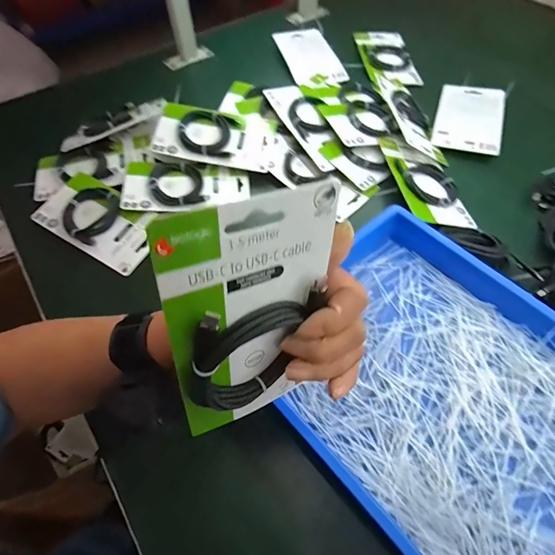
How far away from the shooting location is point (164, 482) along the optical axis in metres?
0.35

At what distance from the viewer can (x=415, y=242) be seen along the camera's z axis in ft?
1.55

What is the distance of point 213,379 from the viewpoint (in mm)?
222

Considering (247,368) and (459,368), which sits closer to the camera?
(247,368)

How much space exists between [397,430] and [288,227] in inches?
10.48

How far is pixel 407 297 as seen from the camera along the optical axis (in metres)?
0.44

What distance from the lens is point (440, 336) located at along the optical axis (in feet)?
1.33

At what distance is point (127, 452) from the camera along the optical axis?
35.6 centimetres

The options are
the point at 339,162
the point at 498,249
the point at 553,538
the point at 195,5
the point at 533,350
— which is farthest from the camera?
the point at 195,5

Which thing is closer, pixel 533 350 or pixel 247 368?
pixel 247 368

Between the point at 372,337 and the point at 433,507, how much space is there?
16.5cm

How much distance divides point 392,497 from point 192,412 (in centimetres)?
20.3

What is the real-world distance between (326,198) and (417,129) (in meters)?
0.48

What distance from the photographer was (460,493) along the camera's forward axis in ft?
1.04

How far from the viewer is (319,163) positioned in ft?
1.79

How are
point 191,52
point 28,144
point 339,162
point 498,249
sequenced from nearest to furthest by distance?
point 498,249 < point 339,162 < point 28,144 < point 191,52

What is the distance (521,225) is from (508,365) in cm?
25.3

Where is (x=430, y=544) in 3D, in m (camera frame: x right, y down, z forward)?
(0.127, 0.222, 0.301)

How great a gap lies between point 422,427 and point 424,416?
0.01 m

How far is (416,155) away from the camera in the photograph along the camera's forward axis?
57.7cm

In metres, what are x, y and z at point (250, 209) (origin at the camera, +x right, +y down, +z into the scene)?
(-0.012, -0.031, 0.167)

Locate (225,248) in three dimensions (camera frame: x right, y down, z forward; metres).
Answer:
(-0.025, -0.014, 0.172)

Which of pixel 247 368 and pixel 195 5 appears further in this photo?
pixel 195 5
